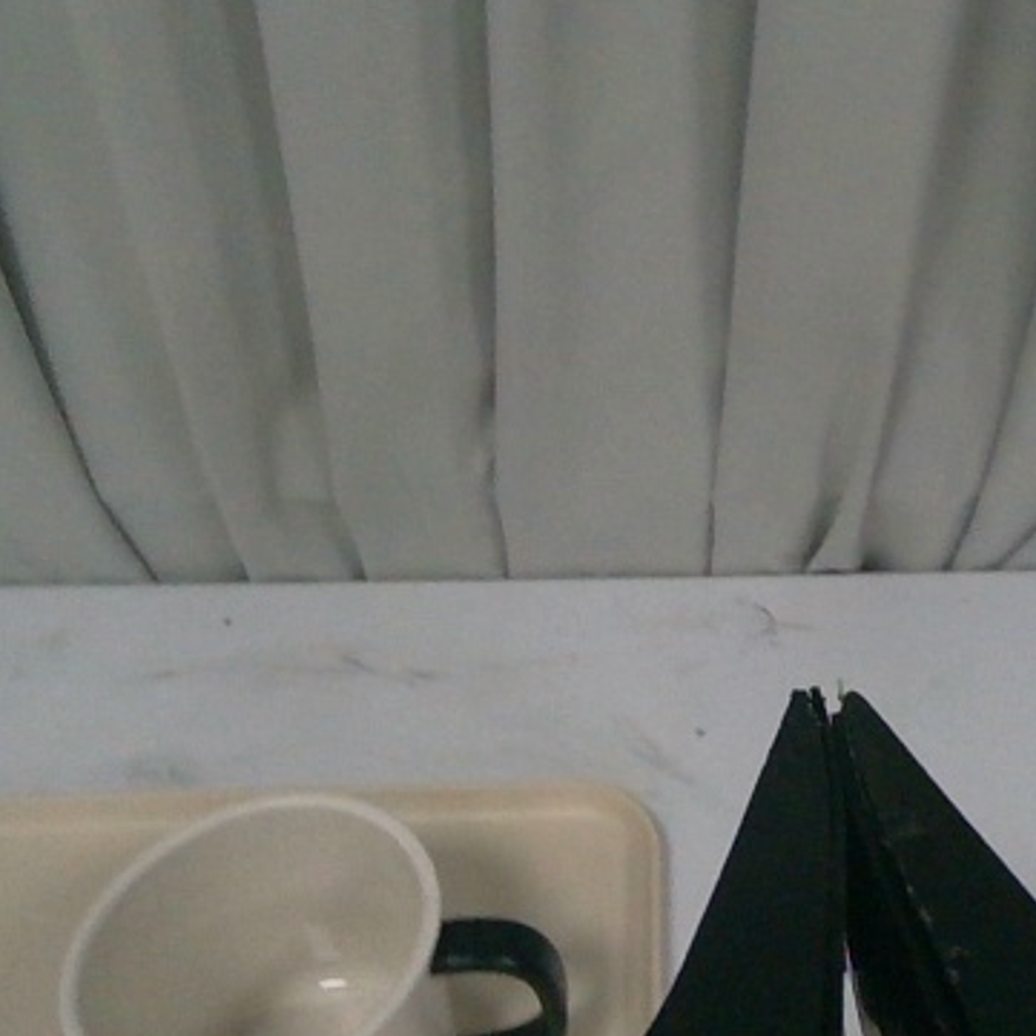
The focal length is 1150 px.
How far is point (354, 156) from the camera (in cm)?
42.0
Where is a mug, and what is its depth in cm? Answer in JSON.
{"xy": [248, 977], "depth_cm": 37.1}
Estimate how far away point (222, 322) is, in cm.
45.8
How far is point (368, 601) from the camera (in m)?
0.56
